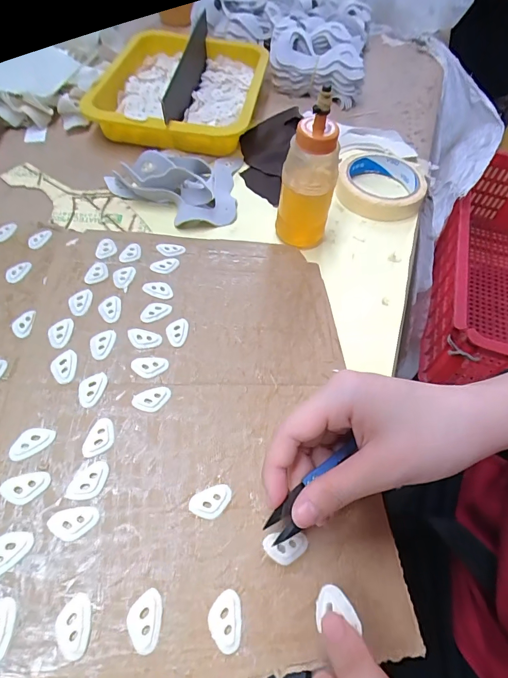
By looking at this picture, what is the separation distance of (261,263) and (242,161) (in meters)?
0.172

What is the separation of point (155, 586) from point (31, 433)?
118 millimetres

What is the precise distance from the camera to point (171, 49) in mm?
582

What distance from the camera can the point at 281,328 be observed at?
1.045 ft

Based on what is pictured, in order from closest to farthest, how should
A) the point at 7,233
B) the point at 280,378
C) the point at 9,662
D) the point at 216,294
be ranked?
the point at 9,662 → the point at 280,378 → the point at 216,294 → the point at 7,233

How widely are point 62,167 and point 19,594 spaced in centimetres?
43.6

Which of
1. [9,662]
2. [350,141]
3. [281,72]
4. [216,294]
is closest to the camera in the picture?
[9,662]

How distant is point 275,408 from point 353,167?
32.1cm

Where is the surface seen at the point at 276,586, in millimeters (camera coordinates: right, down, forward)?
(13, 138, 212)

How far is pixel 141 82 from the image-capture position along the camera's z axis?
517mm

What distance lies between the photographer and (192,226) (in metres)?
0.389

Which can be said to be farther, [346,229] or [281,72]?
[281,72]

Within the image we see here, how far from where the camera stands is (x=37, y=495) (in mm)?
219

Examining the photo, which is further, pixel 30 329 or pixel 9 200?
pixel 9 200

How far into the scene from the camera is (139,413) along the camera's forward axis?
25.7cm

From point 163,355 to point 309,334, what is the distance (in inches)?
4.79

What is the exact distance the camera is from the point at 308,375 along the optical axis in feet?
0.979

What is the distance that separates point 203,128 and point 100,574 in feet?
1.391

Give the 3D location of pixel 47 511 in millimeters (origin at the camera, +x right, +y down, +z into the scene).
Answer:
(-117, 98, 216)

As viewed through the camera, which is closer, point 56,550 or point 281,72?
point 56,550

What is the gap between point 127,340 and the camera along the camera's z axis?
287 mm

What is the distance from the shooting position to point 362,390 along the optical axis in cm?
20.0

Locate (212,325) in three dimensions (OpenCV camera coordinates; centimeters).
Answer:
(-3.4, -1.1, 30.9)
